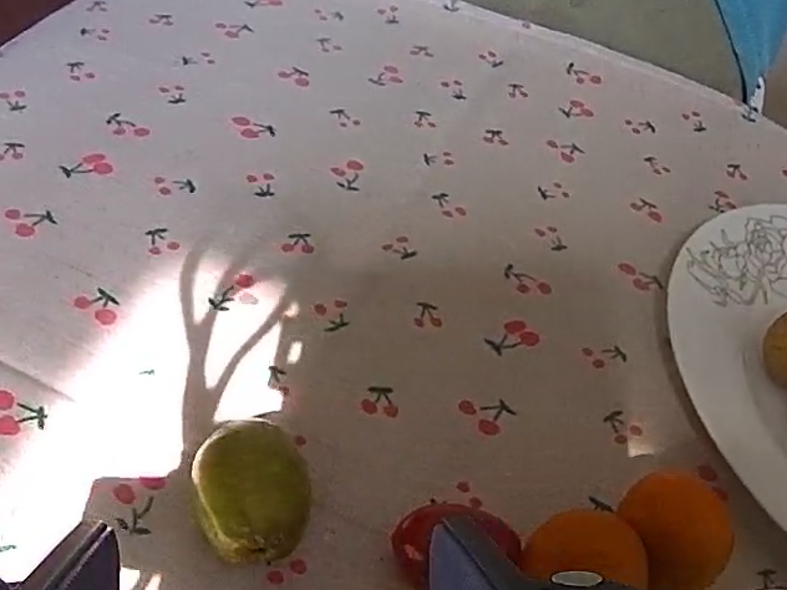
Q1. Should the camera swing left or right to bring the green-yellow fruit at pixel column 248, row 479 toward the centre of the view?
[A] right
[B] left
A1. B

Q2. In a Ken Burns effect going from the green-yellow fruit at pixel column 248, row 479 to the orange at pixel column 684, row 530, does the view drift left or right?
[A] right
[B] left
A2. A

